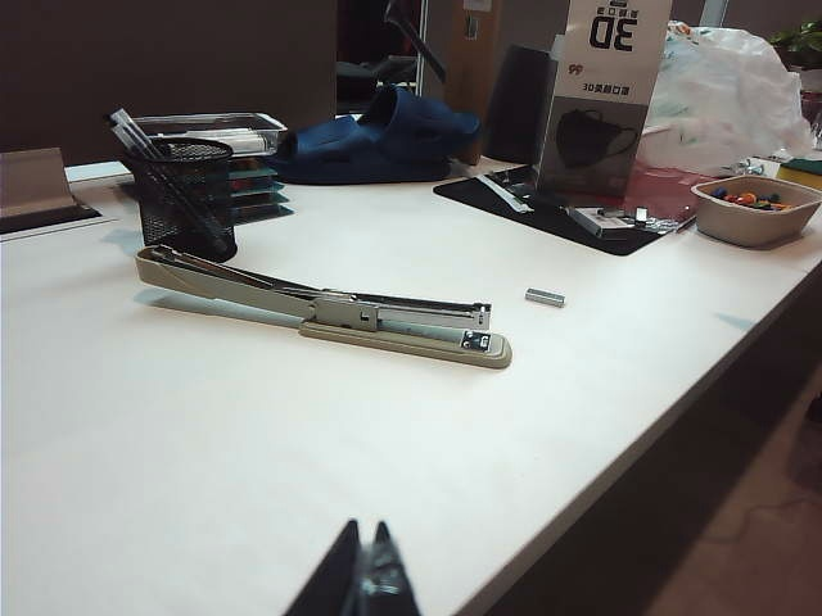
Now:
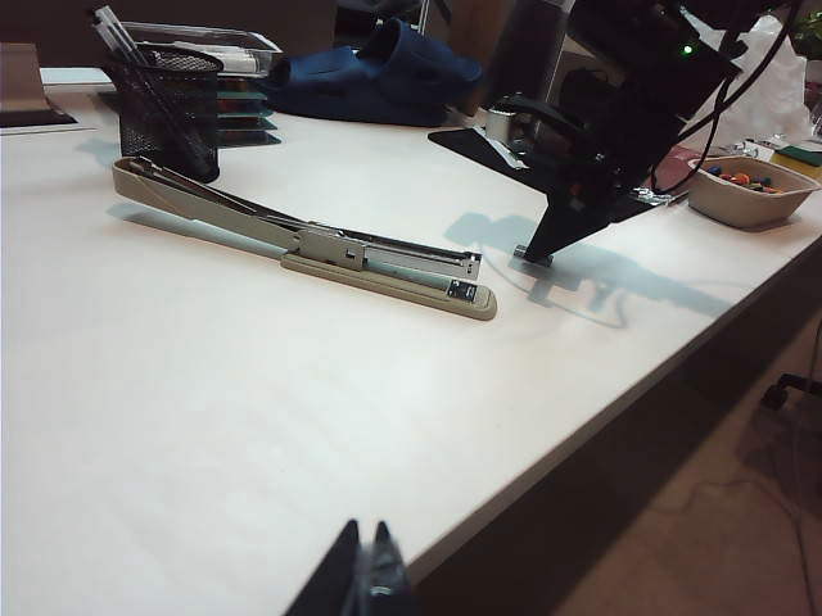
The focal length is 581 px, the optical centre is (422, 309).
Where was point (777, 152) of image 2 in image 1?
[783, 165]
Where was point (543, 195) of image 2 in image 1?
[551, 236]
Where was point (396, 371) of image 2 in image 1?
[417, 429]
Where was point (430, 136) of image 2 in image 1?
[436, 190]
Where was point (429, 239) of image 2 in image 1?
[440, 293]
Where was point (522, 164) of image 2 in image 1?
[526, 208]
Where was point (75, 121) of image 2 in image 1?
[99, 214]
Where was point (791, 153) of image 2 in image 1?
[797, 165]
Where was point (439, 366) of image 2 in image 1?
[460, 419]
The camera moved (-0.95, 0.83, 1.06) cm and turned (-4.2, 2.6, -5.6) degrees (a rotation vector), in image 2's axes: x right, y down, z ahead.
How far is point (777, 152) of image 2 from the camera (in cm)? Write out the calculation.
Same point in image 1: (783, 165)
Lens distortion: small
Corrected for the turn = (783, 165) rotated by (4.2, -2.6, 5.6) degrees = (768, 158)
Disparity in x = 768 - 777 = -9 px, too small to triangulate
Depth ~ 94.0 cm
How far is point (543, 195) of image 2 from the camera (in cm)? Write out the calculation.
Same point in image 1: (551, 236)
Lens distortion: small
Corrected for the turn = (551, 236) rotated by (4.2, -2.6, 5.6) degrees = (533, 205)
Disparity in x = 533 - 543 = -10 px
Pixels from centre = 533 - 422 = 111 px
Depth = (focal length * move right - pixels from centre * move ahead) / disparity = (581 * (-0.95) - 111 * 1.06) / (-10) = (-551.95 - 117.66) / (-10) = -669.61 / (-10) = 67.0 cm
